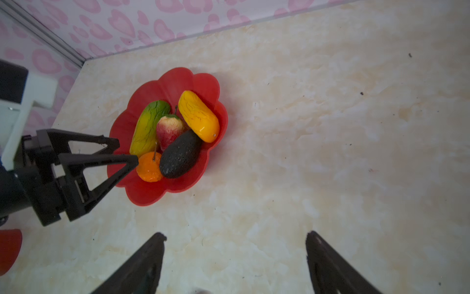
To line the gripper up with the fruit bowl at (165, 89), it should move 14.4 cm left and 3.1 cm up.
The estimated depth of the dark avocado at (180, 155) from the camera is 27.3 cm.
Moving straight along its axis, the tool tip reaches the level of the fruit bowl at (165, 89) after 31.3 cm.
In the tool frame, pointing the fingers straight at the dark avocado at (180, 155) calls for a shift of 8.5 cm left and 4.7 cm down.
